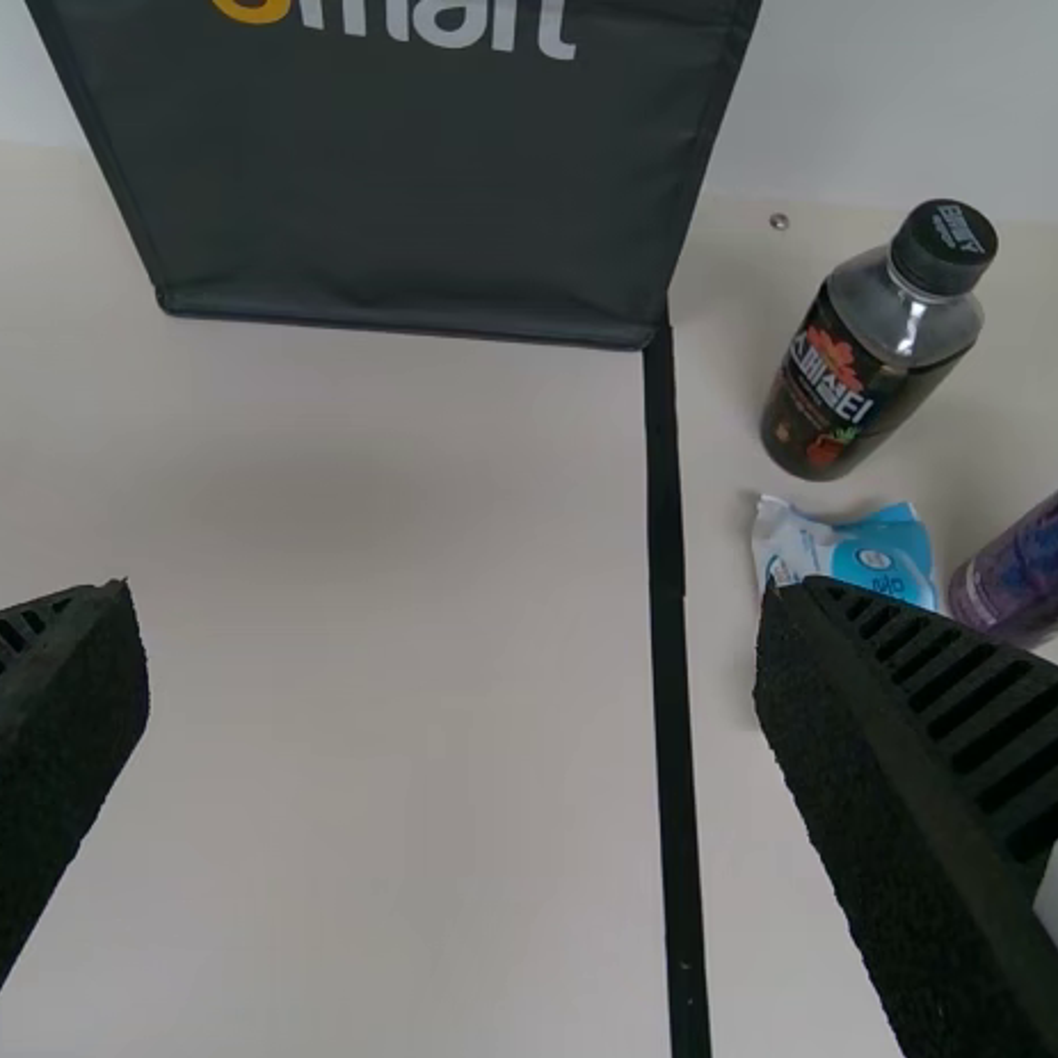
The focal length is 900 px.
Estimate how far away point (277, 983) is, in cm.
38.1
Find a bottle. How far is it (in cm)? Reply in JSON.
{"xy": [892, 321], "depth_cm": 40.1}
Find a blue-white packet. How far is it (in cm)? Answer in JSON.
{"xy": [876, 554], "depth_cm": 42.6}
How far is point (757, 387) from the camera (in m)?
0.534
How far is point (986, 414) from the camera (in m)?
0.539
